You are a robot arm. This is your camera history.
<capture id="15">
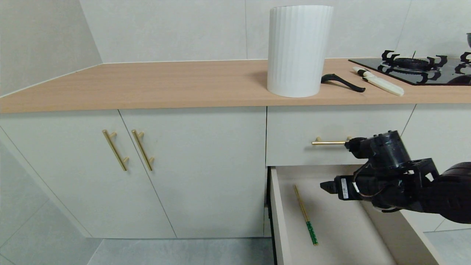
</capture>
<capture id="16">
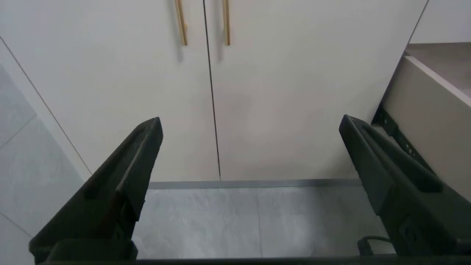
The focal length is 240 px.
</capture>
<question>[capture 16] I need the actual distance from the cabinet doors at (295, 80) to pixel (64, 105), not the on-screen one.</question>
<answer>54.3 centimetres.</answer>
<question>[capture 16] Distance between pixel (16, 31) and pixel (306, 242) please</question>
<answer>84.8 centimetres.</answer>
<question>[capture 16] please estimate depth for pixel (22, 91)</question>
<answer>51.5 centimetres.</answer>
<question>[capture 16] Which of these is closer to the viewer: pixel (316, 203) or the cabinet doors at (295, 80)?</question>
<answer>The cabinet doors at (295, 80).</answer>
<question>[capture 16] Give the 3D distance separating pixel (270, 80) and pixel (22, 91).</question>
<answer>53.6 centimetres.</answer>
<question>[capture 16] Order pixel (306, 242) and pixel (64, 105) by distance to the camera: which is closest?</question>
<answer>Pixel (64, 105).</answer>
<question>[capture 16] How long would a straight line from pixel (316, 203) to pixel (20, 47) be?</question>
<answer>85.2 centimetres.</answer>
